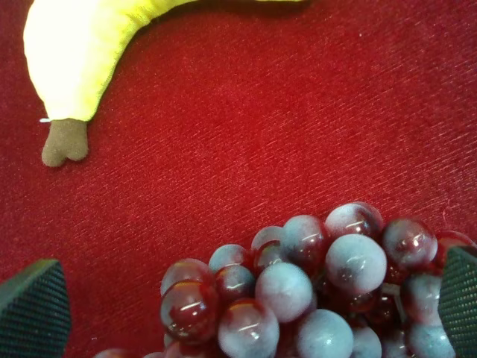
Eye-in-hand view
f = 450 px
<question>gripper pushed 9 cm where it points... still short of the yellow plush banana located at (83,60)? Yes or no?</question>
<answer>Yes.</answer>
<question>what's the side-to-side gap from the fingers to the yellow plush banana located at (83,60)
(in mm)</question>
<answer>left: 82</answer>
